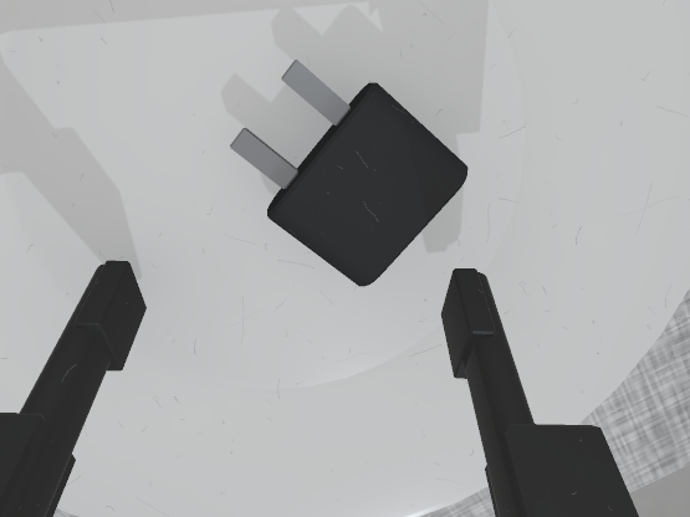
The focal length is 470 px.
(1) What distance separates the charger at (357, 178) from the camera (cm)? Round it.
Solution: Roughly 12 centimetres
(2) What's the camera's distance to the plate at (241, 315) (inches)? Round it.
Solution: Roughly 6 inches
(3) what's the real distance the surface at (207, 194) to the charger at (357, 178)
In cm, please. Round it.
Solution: Roughly 5 centimetres
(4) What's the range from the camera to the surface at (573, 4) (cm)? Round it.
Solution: Roughly 12 centimetres
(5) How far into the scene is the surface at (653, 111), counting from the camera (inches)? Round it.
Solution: Roughly 5 inches
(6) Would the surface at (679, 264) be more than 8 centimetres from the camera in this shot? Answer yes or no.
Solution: Yes
